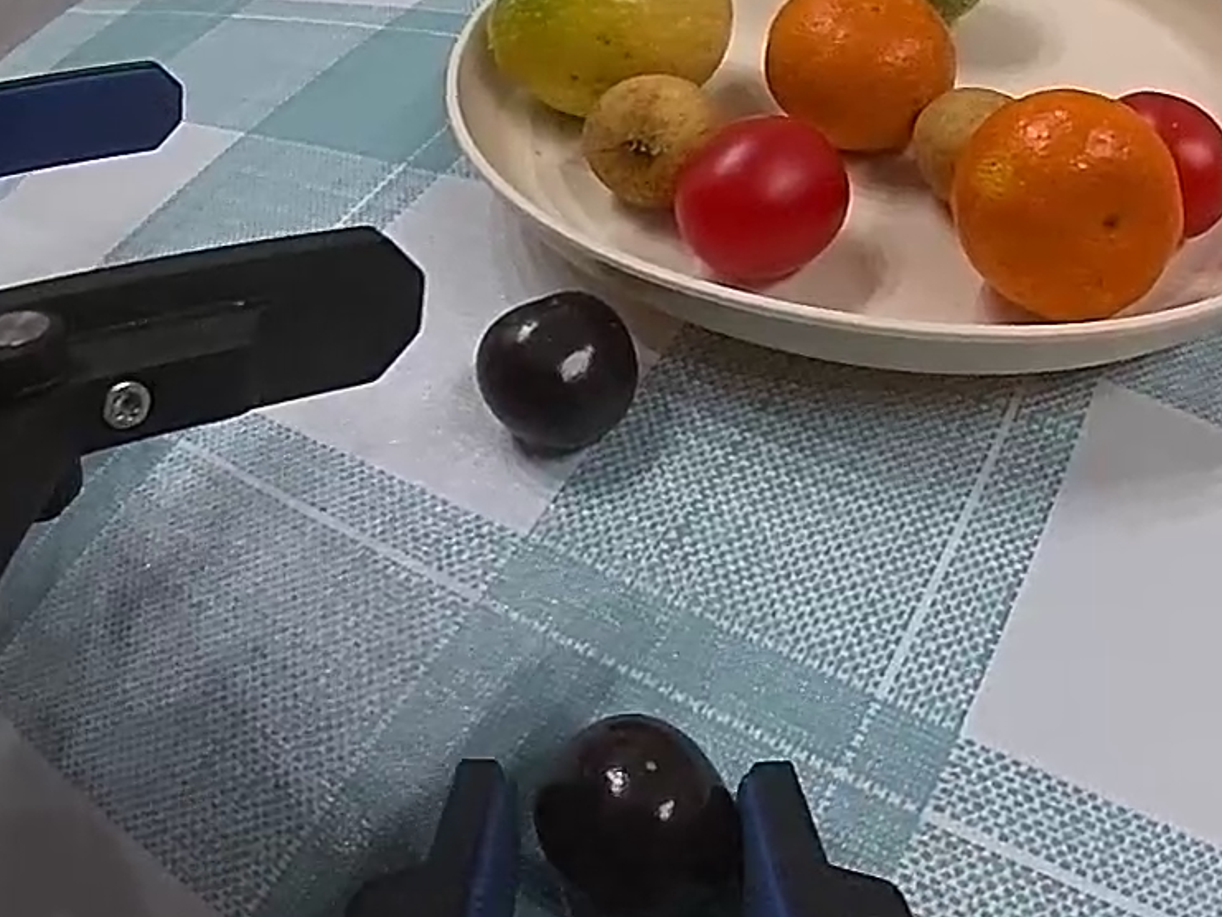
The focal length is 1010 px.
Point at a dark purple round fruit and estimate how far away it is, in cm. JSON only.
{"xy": [559, 358], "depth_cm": 15.5}
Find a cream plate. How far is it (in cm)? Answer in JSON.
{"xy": [1082, 9], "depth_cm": 22.3}
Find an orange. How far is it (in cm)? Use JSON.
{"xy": [863, 53], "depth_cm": 17.6}
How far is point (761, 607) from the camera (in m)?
0.15
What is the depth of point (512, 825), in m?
0.12
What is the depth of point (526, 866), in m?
0.13
